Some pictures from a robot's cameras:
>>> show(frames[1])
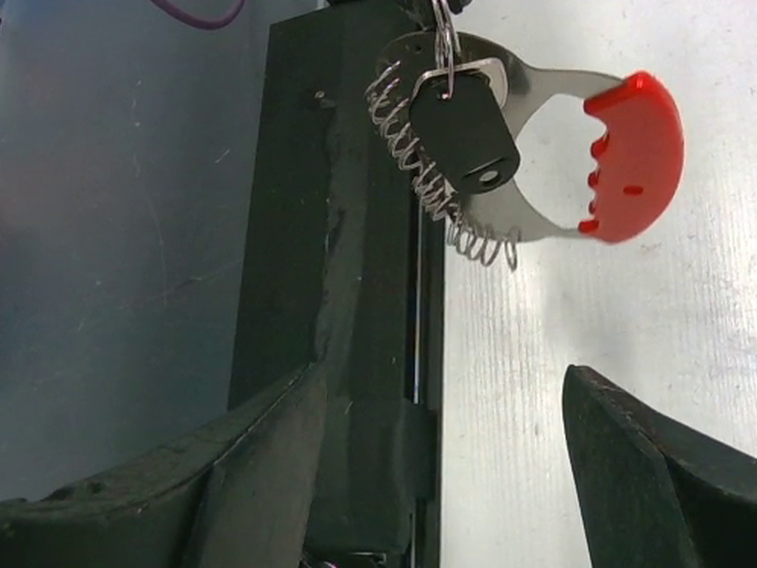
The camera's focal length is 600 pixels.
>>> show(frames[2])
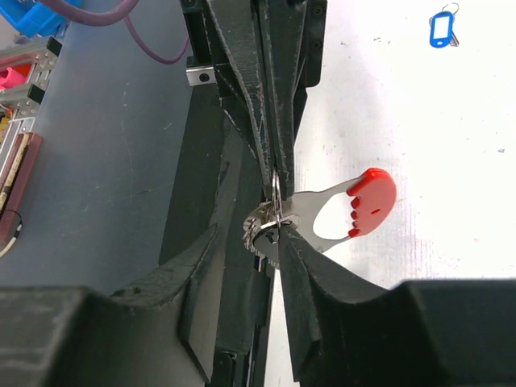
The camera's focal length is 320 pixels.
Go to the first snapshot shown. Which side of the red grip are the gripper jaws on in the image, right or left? Left
